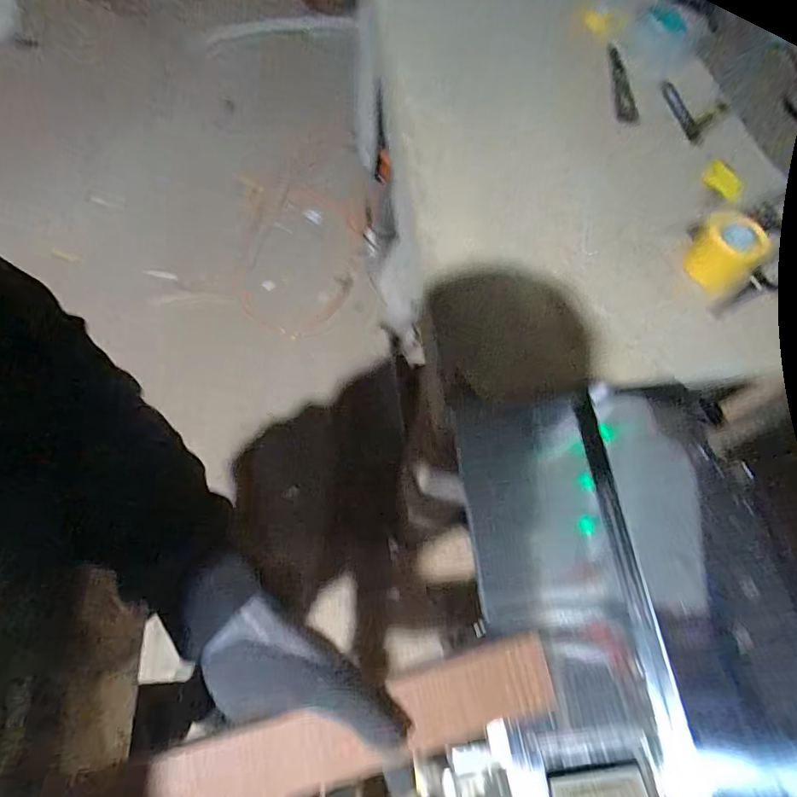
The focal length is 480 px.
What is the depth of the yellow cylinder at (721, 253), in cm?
55.9
